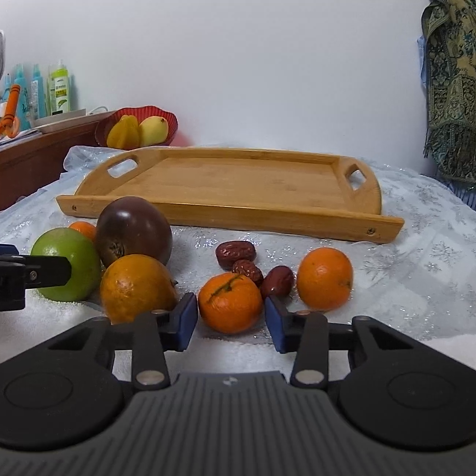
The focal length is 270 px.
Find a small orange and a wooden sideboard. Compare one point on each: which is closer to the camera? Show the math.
Small orange: pixel (229, 301), depth ≈ 14.4 cm
Wooden sideboard: pixel (7, 174), depth ≈ 39.0 cm
Comparison: 14.4 < 39.0
Closer: small orange
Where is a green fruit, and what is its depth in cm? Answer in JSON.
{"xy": [58, 242], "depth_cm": 16.4}
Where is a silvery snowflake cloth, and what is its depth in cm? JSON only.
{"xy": [449, 278], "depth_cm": 18.4}
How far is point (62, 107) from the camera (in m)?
0.643
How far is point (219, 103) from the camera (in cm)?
71.4
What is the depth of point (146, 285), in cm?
14.6
